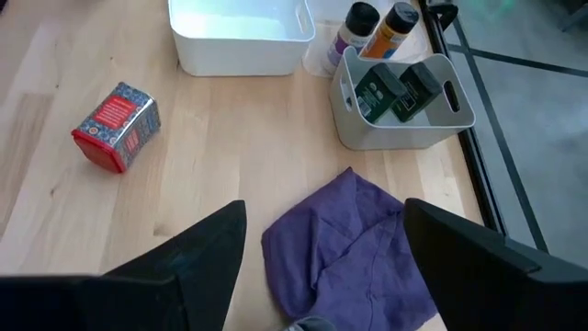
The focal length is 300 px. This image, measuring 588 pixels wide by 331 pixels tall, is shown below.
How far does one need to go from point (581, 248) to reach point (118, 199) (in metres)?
2.36

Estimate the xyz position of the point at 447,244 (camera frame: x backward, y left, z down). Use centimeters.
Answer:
(-7.8, -4.1, 2.1)

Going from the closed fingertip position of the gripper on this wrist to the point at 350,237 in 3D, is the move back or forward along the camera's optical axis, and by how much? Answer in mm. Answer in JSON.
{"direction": "forward", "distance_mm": 268}

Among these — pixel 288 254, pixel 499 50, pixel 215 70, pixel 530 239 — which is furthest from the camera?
pixel 499 50

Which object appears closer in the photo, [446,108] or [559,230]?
[446,108]

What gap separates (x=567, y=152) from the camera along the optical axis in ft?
6.77

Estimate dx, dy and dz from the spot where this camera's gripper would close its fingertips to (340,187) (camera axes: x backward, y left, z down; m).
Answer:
(-0.287, -0.053, 0.011)

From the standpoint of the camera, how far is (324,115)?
0.48 meters

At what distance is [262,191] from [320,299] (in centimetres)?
15.0

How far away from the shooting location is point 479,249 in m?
0.07

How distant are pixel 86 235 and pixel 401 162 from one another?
437 mm

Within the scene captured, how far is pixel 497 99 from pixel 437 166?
2139mm

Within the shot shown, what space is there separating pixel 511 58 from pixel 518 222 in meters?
1.56

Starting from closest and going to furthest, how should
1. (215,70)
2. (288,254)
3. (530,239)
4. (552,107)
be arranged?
(288,254), (215,70), (530,239), (552,107)

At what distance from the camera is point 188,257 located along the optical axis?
0.217ft

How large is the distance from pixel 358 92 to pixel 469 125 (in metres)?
0.17

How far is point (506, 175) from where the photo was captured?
5.974 feet

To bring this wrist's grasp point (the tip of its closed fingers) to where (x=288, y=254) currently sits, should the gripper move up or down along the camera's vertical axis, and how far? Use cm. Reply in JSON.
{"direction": "down", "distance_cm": 8.6}

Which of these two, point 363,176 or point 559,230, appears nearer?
point 363,176

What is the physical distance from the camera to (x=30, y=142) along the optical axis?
34.6cm

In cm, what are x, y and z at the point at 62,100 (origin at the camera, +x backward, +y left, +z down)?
(-37.8, 29.6, -8.2)

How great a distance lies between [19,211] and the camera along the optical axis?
1.034 ft

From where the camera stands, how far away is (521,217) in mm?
1699

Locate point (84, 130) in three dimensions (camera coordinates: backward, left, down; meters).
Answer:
(-0.301, 0.213, -0.035)

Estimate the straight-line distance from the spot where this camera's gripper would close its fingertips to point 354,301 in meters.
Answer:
0.28

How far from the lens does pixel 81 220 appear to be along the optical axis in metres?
0.33

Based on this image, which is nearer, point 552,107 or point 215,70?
point 215,70
